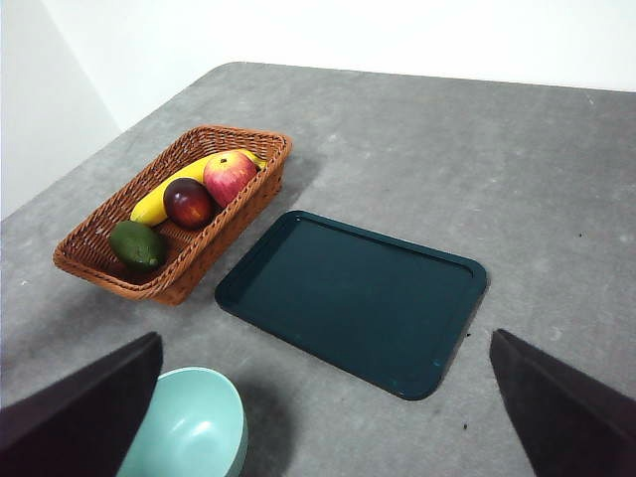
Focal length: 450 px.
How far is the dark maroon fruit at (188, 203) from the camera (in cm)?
56.5
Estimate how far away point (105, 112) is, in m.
1.247
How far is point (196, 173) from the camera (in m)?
0.624
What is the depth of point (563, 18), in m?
0.622
